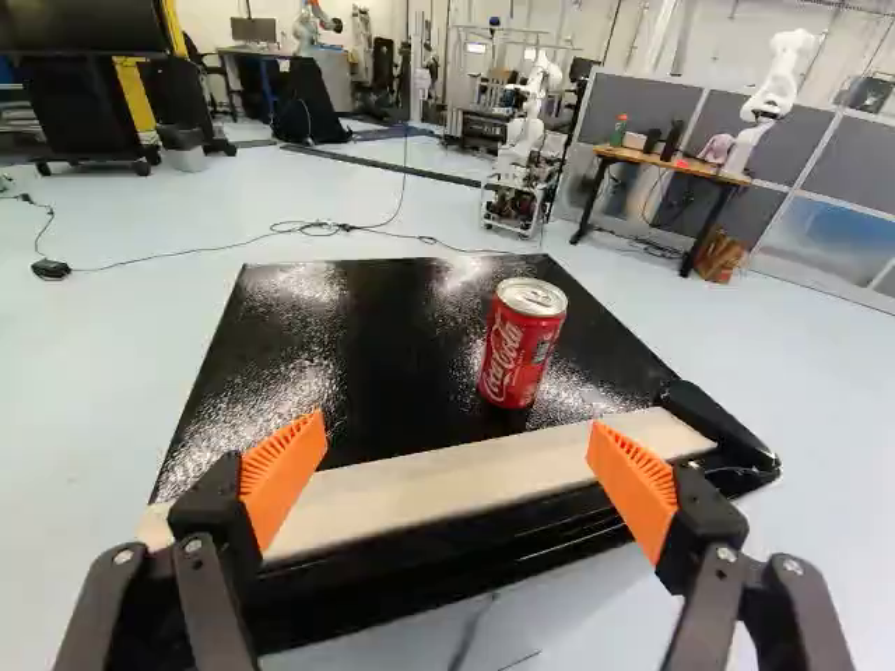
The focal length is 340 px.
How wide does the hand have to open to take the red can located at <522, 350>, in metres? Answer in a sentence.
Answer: The span of the red can located at <522, 350> from edge to edge is 0.052 m.
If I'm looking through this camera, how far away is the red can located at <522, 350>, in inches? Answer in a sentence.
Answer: The red can located at <522, 350> appears at a camera distance of 10.0 in.
